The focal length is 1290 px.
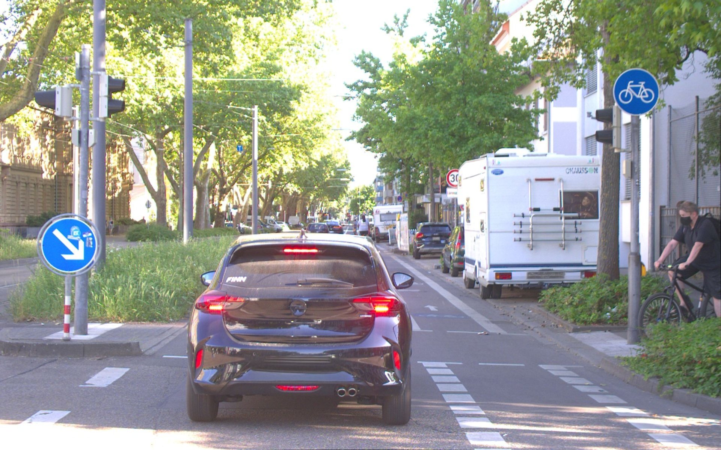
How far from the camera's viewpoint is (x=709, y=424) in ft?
34.8

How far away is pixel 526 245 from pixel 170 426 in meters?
15.0

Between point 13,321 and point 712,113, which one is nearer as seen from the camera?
point 13,321

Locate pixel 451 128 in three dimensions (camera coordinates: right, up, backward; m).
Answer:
(3.02, 2.97, -41.85)

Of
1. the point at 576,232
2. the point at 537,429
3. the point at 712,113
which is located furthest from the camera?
the point at 712,113

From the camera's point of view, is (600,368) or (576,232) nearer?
(600,368)

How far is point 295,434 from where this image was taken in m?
9.55

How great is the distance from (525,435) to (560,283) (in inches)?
580

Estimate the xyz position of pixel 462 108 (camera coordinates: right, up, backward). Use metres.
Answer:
(3.55, 3.79, -43.95)

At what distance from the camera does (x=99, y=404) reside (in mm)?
10937

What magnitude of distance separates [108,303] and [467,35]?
25.5 metres

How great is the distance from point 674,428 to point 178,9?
36124mm

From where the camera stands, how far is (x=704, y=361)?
1160 centimetres

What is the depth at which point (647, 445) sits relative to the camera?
31.0ft

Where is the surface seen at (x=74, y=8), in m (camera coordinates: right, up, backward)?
(-10.15, 7.56, -46.11)

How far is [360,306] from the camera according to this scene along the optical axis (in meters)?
8.99

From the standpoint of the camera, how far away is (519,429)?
32.9 ft

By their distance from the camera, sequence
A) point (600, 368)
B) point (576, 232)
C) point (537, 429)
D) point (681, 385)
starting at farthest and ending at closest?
point (576, 232), point (600, 368), point (681, 385), point (537, 429)

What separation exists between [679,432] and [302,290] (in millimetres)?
3373

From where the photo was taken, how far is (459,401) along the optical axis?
1161 centimetres

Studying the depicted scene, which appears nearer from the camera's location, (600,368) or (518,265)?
(600,368)

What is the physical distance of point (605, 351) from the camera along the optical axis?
1645cm

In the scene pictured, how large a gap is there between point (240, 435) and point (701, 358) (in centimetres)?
450
